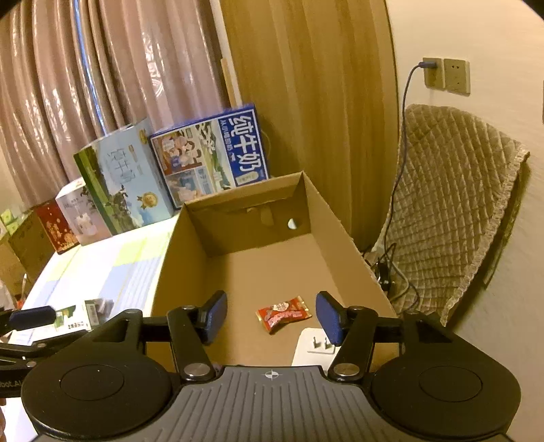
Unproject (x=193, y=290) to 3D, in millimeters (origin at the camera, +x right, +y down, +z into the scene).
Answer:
(-115, 82, 363)

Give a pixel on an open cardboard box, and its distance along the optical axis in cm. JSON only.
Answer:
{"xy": [170, 252], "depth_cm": 31.8}

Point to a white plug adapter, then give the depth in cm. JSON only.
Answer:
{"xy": [313, 345], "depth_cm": 27.2}

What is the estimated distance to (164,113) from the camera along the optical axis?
1276mm

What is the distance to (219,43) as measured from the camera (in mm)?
1117

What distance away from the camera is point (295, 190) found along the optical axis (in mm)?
431

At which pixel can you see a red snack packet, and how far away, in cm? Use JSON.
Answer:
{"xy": [284, 315], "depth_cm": 33.9}

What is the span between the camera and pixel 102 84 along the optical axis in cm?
107.6

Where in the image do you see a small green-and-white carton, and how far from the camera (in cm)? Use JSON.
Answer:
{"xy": [77, 318], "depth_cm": 36.0}

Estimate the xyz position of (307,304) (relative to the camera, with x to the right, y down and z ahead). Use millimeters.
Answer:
(55, 102, 365)

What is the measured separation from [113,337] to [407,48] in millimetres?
879

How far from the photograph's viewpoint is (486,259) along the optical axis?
474 mm

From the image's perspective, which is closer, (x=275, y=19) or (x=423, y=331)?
(x=423, y=331)

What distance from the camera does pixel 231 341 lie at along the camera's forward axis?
1.099 ft

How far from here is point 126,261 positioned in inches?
21.36

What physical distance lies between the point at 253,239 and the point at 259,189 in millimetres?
101

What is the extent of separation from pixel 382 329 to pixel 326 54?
75.2 cm

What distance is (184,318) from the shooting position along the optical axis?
3.46 inches

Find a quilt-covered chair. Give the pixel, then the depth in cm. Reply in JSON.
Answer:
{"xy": [452, 211], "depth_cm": 51.2}

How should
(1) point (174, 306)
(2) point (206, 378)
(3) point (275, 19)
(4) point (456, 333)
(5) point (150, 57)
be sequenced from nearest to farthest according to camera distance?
(2) point (206, 378)
(1) point (174, 306)
(3) point (275, 19)
(4) point (456, 333)
(5) point (150, 57)

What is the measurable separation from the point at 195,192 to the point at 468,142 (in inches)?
27.57
